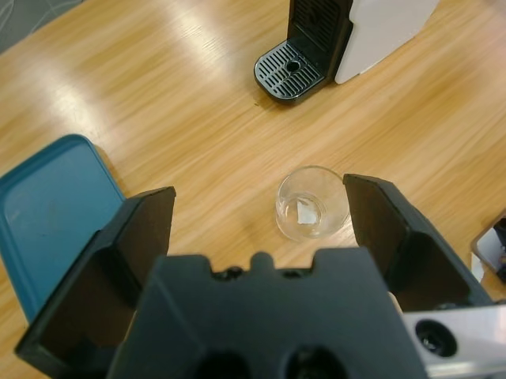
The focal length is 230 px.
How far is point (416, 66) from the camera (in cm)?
35.2
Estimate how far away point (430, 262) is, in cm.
7.2
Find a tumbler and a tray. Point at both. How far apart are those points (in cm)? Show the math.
Tumbler: at (311, 203), depth ≈ 30.8 cm
Tray: at (47, 214), depth ≈ 31.3 cm
Difference in the image plane ≈ 35.4 cm
Depth difference = 31.3 − 30.8 = 0.5 cm
Straight-line distance = √(difference in the image plane² + depth difference²) = √(35.4² + 0.5²) = 35.4 cm
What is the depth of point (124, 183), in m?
0.32
